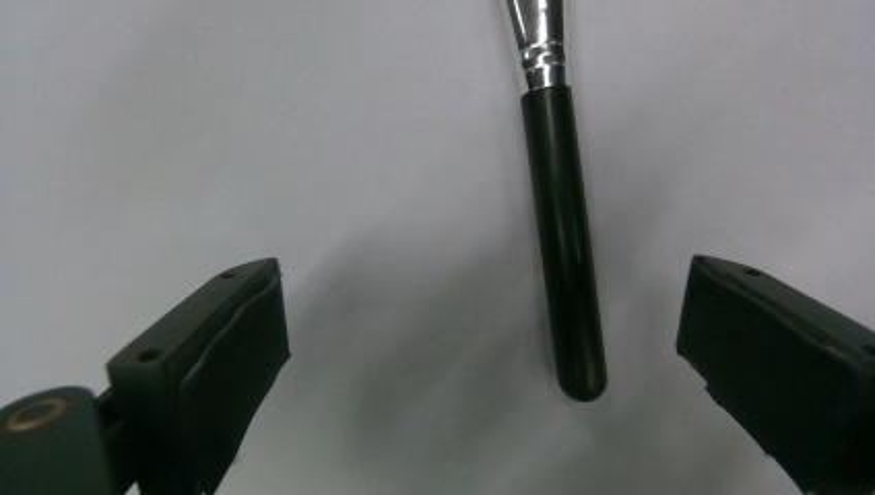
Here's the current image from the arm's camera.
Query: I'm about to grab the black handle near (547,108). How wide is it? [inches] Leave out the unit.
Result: 0.4
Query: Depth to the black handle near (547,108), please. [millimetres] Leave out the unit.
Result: 102
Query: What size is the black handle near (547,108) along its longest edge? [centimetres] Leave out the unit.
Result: 7.4
